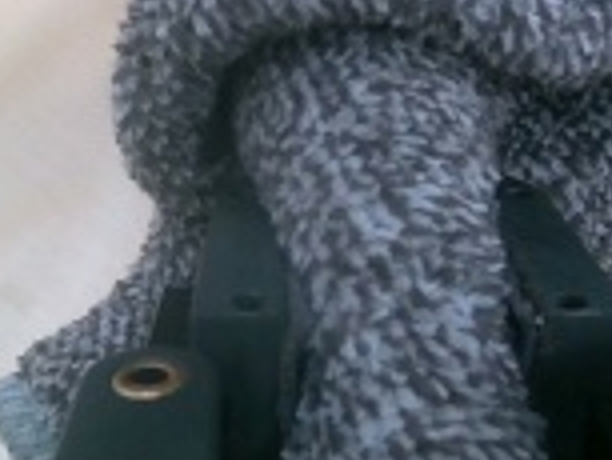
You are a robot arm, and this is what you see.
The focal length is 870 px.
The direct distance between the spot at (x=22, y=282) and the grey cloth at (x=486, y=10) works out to 98 millimetres.
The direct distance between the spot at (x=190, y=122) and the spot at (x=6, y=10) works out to 104 millimetres.
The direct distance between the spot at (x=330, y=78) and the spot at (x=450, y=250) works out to 20 millimetres.
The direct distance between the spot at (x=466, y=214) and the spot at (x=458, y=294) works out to 8 millimetres.
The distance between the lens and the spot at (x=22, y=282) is 147 millimetres.
